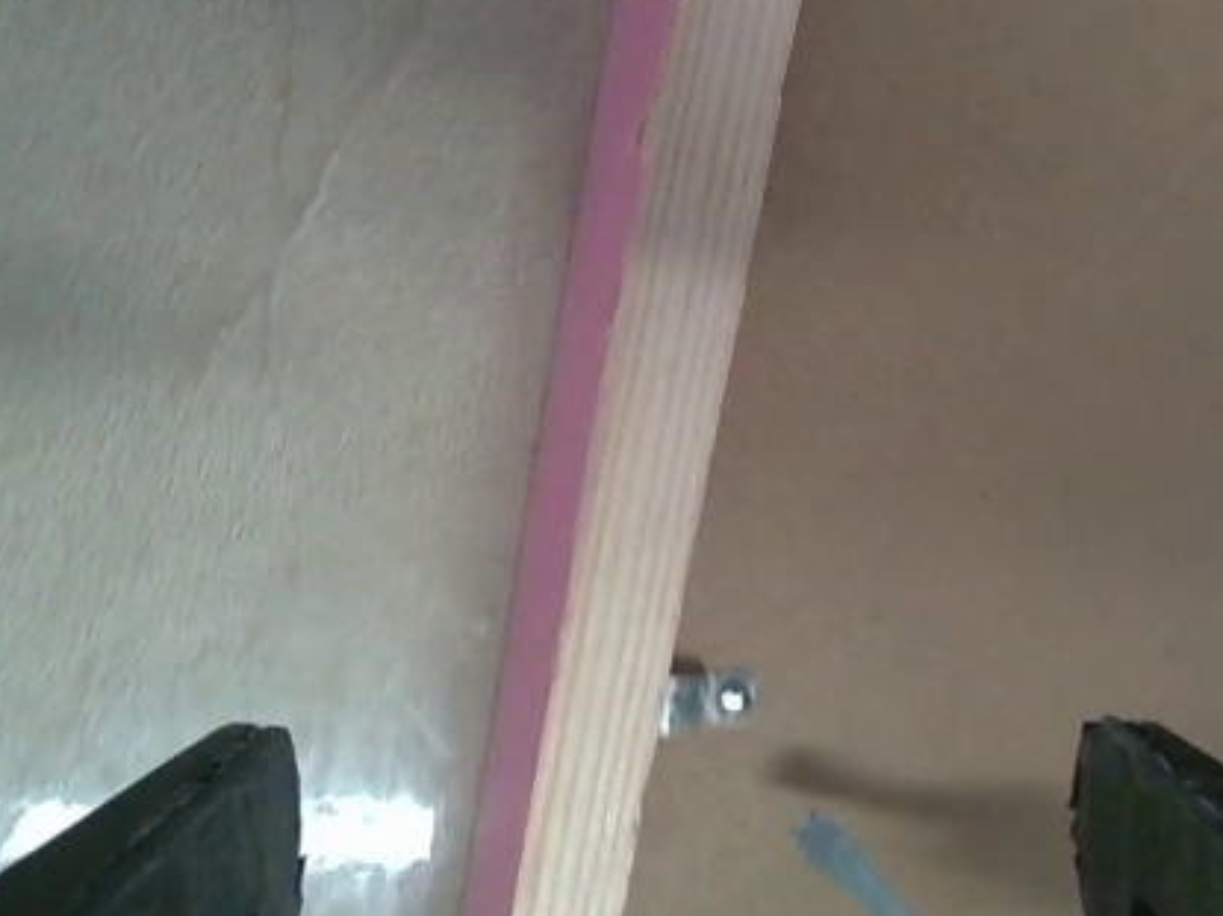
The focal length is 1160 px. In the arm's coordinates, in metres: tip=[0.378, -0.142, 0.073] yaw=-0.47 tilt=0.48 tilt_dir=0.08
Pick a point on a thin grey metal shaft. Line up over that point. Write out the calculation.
Thin grey metal shaft: at (829, 849)
Spot straight below the gripper: (532, 599)
Offset right in the picture ≈ 0.044 m
Offset up in the picture ≈ -0.049 m
Picture right, in the arm's axes = (cos(yaw), sin(yaw)) = (cos(-0.47), sin(-0.47)) = (0.892, -0.453)
Picture up, in the arm's axes = (-sin(yaw), cos(yaw)) = (0.453, 0.892)
Move = offset right × picture right + offset up × picture up = 0.044 × (0.892, -0.453) + (-0.049) × (0.453, 0.892) = (0.017, -0.064) m
Goal = tip + move = (0.378, -0.142) + (0.017, -0.064) = (0.395, -0.206) m
Length of the move = √(0.017² + (-0.064)²) = 0.066 m
Lined up before the move (within 0.02 m)? 0.066 ≥ 0.02, so no
